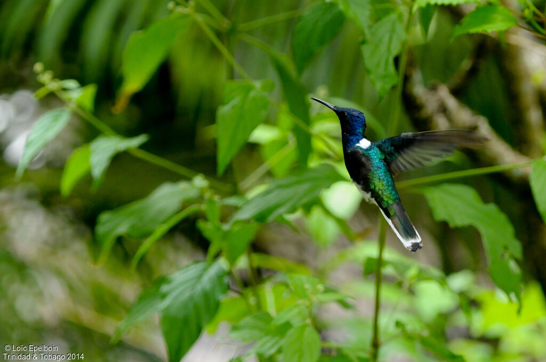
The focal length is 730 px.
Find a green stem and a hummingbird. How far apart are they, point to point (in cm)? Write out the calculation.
Green stem: pixel (460, 174), depth ≈ 49.2 cm
Hummingbird: pixel (393, 163), depth ≈ 46.3 cm
Gap in the image plane ≈ 5.1 cm
Depth gap = 49.2 − 46.3 = 2.9 cm
Straight-line distance = √(gap in the image plane² + depth gap²) = √(5.1² + 2.9²) = 5.9 cm
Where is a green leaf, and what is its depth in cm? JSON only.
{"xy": [488, 227], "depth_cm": 48.9}
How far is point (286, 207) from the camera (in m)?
0.47
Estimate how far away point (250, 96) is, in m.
0.49
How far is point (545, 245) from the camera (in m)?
0.64
